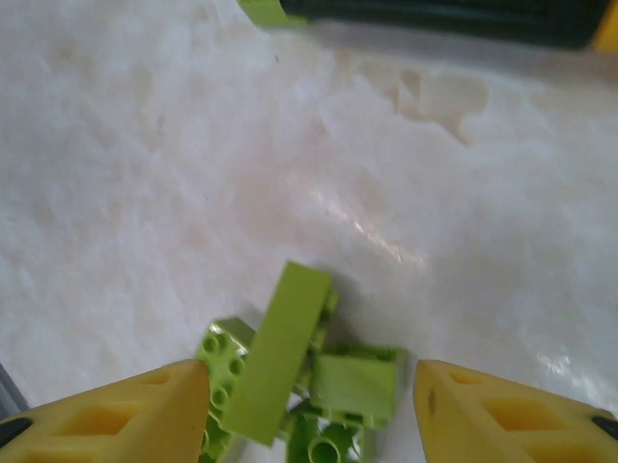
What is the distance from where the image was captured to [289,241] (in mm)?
186

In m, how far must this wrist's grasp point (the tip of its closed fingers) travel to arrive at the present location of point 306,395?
0.059

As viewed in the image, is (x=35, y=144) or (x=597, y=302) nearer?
(x=597, y=302)

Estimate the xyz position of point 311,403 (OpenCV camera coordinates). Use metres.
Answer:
(0.001, 0.063, 0.141)

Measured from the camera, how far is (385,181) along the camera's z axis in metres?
0.172

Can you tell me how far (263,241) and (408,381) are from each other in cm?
9.3

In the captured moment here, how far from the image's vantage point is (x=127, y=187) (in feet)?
0.747

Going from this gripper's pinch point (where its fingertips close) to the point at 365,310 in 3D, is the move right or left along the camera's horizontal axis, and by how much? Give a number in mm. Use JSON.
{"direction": "right", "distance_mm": 24}

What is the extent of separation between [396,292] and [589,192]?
0.273 feet

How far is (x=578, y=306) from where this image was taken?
14.0 centimetres

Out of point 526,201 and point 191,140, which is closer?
point 526,201

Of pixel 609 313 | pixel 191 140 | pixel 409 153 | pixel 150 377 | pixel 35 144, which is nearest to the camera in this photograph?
pixel 150 377

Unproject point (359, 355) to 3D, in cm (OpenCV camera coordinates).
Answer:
(2.0, 4.8, 15.1)

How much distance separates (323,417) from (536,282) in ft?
0.317

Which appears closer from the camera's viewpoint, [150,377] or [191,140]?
[150,377]

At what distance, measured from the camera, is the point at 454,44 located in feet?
0.547

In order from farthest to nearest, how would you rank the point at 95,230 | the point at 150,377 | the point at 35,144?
1. the point at 35,144
2. the point at 95,230
3. the point at 150,377

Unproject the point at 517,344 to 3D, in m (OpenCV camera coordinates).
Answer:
(0.081, 0.042, 0.146)

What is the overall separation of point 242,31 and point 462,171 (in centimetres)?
14.2

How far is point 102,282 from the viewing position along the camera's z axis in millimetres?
227

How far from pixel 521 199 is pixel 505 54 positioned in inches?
2.46

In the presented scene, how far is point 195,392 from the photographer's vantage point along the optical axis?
84 mm

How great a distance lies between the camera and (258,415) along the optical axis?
127 millimetres

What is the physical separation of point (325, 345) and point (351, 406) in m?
0.040

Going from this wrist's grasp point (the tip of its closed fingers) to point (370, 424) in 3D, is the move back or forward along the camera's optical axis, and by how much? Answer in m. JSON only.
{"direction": "forward", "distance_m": 0.042}

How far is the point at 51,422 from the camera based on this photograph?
0.062 metres

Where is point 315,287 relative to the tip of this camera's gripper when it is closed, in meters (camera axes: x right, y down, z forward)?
(0.002, -0.015, 0.052)
